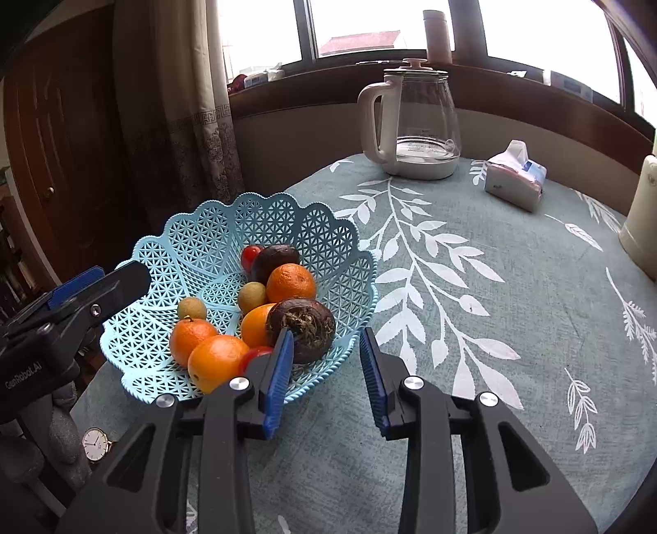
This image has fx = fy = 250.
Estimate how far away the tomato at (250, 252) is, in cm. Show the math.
Physical span ≈ 2.4 cm
Opposite edges: (242, 267), (255, 245)
Span in the image = √((255 − 242)² + (267 − 245)²) = 26 px
Distance = focal length × physical span / span in the image = 250 × 2.4 / 26 = 23.1 cm
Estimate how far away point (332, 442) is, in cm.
12.4
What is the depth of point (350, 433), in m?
0.13
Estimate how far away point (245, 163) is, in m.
0.94
